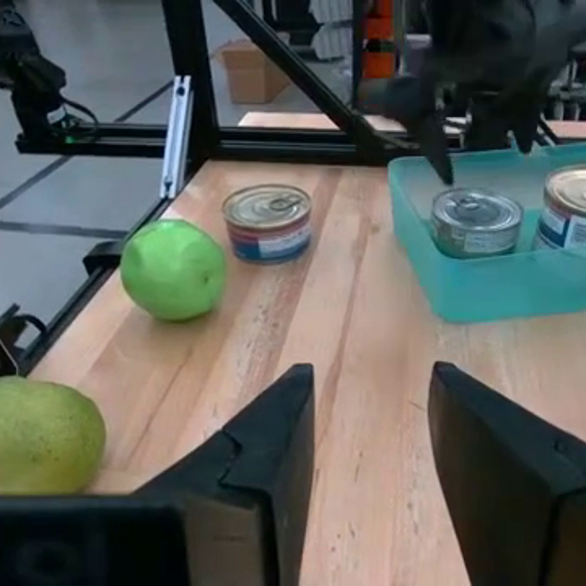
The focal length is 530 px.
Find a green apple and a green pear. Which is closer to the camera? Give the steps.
Green apple: at (173, 259), depth ≈ 39.8 cm
Green pear: at (25, 432), depth ≈ 27.4 cm
Comparison: 27.4 < 39.8
Closer to the camera: green pear
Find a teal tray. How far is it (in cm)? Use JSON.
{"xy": [537, 282], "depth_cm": 41.0}
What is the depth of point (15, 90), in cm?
69.3
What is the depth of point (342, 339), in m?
0.41
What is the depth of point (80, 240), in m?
2.08
